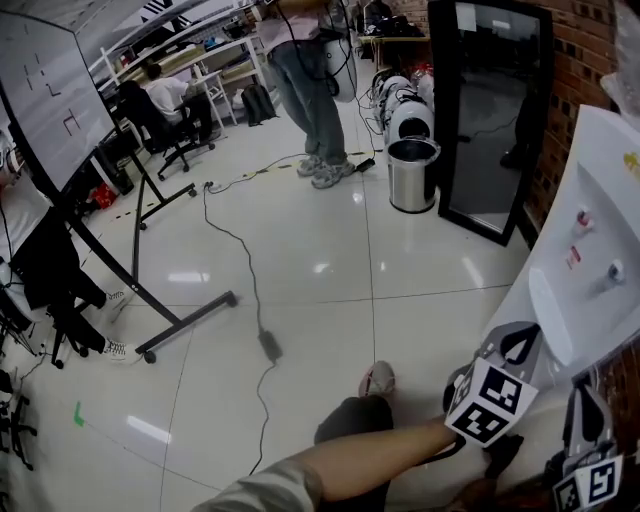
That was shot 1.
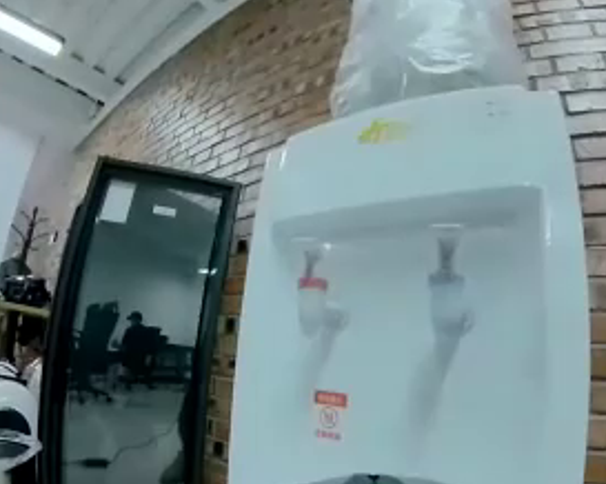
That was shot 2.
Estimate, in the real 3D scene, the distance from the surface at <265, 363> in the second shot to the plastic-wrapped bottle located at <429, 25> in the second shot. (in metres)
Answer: about 0.433 m
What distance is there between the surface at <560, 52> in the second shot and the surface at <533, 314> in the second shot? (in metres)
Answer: about 0.801 m
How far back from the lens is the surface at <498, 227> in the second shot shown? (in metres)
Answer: about 0.239 m
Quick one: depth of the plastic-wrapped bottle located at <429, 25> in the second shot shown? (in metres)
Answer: about 0.373 m
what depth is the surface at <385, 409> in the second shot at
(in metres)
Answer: about 0.240 m
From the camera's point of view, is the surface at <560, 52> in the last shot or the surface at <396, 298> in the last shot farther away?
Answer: the surface at <560, 52> in the last shot
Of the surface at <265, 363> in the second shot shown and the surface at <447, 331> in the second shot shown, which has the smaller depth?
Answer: the surface at <447, 331> in the second shot shown
